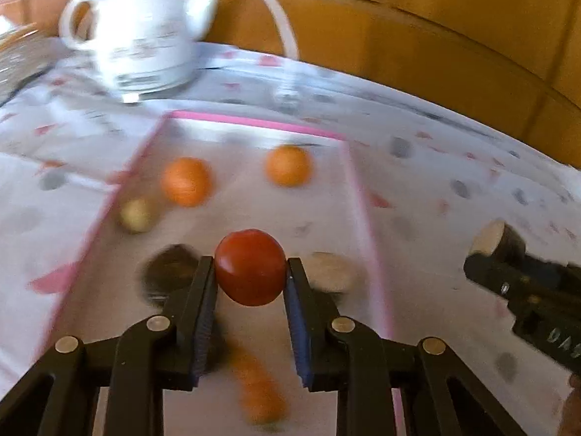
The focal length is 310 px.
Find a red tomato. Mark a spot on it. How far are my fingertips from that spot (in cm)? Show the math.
Where the fingertips would meet: pixel (247, 264), depth ≈ 13.1 cm
Red tomato: pixel (250, 274), depth ≈ 10.8 cm
Ahead = object depth - fingertip depth = 10.8 - 13.1 = -2.3 cm
Right of the fingertips ≈ 0.1 cm
Down from the fingertips ≈ -0.2 cm
Straight-line distance = sqrt(ahead^2 + right^2 + down^2) = sqrt((-2.3)^2 + 0.1^2 + (-0.2)^2) = 2.3 cm
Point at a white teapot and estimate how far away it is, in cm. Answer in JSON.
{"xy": [147, 33], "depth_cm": 32.7}
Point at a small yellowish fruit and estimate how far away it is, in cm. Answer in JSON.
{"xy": [138, 215], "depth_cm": 20.6}
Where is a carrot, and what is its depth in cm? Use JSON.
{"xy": [259, 390], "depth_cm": 12.9}
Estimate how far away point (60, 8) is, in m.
0.488
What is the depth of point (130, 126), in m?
0.325
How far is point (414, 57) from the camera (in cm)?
42.6
